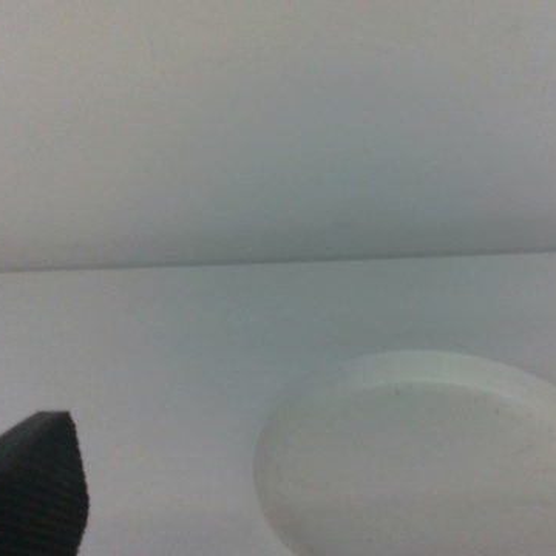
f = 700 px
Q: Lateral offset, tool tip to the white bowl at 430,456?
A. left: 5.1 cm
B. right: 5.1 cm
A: B
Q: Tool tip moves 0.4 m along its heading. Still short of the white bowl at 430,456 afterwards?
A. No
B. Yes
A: A
